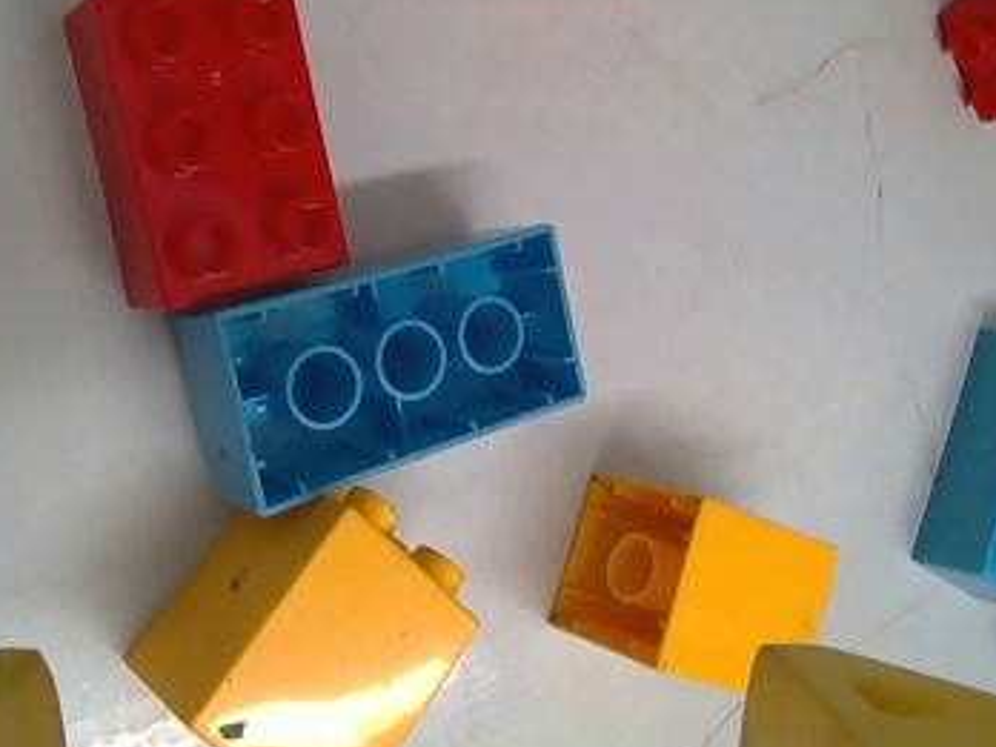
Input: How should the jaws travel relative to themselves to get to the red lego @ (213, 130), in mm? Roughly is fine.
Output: 27 millimeters left / 21 millimeters up / 91 millimeters forward.
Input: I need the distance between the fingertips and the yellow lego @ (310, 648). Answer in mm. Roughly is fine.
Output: 73 millimeters.
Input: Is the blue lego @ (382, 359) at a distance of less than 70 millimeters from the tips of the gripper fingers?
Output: No.
